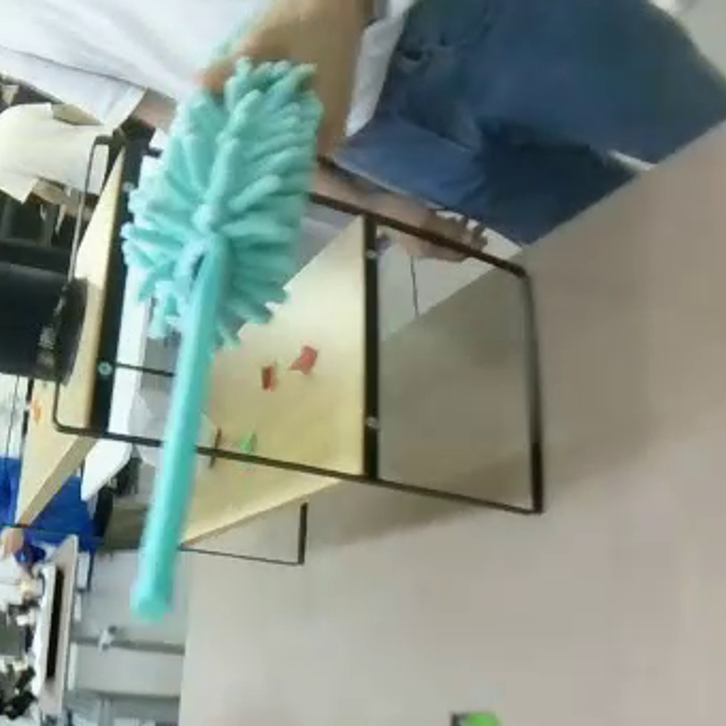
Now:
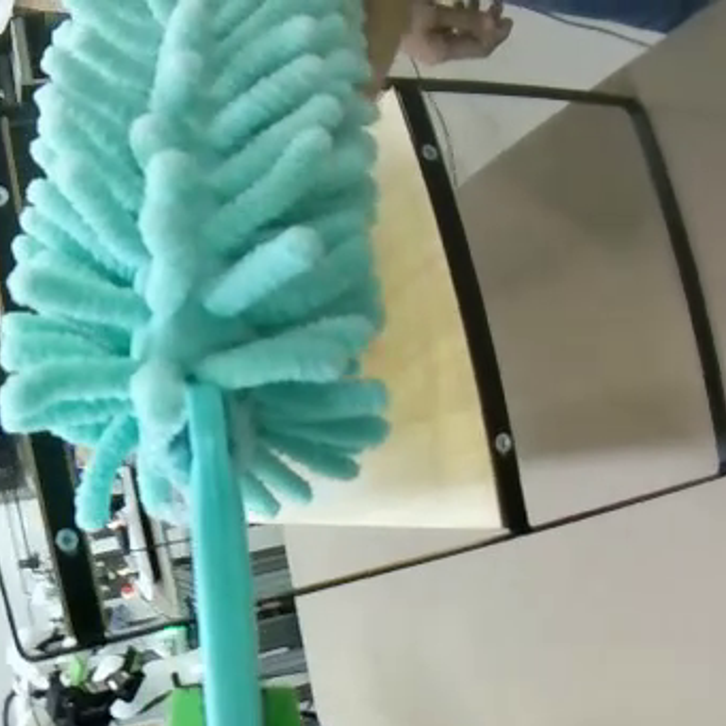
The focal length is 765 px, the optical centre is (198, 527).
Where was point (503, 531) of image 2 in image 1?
[362, 476]
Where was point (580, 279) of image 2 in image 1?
[462, 390]
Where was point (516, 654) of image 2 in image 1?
[360, 688]
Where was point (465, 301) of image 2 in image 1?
[370, 336]
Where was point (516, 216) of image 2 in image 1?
[432, 347]
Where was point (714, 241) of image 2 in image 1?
[551, 359]
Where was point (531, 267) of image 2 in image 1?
[433, 383]
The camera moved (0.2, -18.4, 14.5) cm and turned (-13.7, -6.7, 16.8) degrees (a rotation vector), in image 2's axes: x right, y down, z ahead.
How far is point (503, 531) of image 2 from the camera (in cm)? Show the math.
In image 1: (362, 476)
Lens distortion: too large to triangulate
Depth ≈ 30.6 cm
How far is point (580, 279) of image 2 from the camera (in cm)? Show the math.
In image 1: (462, 390)
Lens distortion: too large to triangulate
Depth ≈ 41.5 cm
